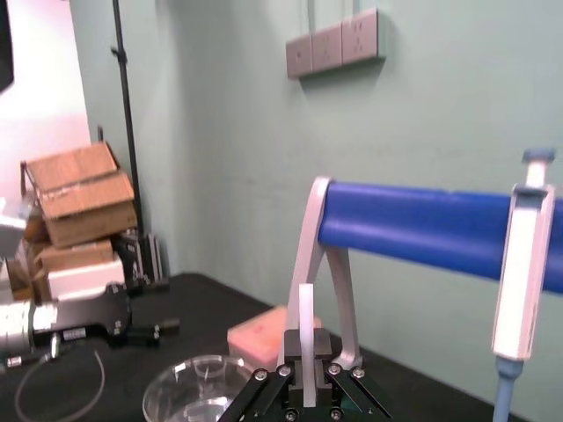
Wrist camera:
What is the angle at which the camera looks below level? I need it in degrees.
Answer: 11
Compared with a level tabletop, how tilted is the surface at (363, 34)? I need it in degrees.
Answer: 89
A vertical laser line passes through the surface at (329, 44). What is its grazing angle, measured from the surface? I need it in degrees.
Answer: 1
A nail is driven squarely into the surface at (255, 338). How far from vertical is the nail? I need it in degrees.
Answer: 3
